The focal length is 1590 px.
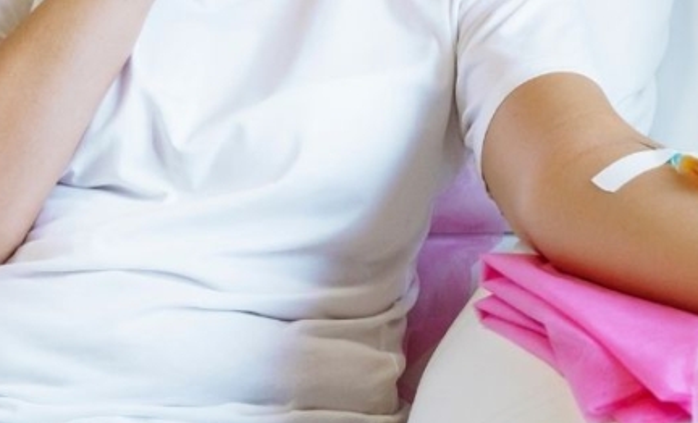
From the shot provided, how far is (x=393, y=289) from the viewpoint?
3.94 feet

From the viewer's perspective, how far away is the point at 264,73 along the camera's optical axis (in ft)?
3.84

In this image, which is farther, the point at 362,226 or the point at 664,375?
the point at 362,226

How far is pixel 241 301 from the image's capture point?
3.69 ft

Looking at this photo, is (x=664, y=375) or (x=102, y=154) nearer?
(x=664, y=375)

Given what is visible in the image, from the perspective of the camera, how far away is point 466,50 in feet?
3.81

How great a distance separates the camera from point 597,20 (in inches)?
51.2

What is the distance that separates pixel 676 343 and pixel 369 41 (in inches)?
16.9

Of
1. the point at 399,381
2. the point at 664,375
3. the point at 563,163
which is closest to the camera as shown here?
the point at 664,375

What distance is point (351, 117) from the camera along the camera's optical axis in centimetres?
115

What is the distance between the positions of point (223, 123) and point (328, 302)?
15 cm

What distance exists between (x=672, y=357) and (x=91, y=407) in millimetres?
458

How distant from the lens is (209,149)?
1140 mm

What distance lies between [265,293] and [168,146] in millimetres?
127

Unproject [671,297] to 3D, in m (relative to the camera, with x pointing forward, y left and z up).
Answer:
(0.91, -0.19, -0.05)

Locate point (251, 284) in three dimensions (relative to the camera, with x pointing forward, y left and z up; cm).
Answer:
(114, 7, -5)

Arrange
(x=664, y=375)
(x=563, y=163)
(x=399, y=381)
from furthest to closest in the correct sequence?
(x=399, y=381), (x=563, y=163), (x=664, y=375)

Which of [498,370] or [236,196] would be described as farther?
[236,196]

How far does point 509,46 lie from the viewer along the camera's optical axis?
1122 mm

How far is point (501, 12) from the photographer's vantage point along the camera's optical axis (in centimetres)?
115

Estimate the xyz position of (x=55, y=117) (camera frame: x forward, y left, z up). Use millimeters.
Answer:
(1121, 202, 65)

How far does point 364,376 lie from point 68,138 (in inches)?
10.5

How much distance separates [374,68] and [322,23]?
5cm
